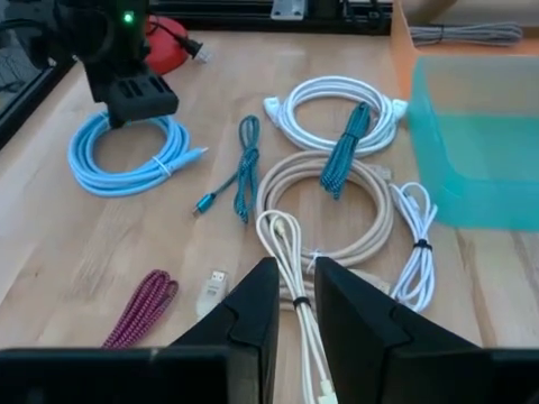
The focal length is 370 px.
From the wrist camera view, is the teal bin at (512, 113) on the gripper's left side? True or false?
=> false
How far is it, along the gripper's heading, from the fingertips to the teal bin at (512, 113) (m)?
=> 0.333 metres from the fingertips.
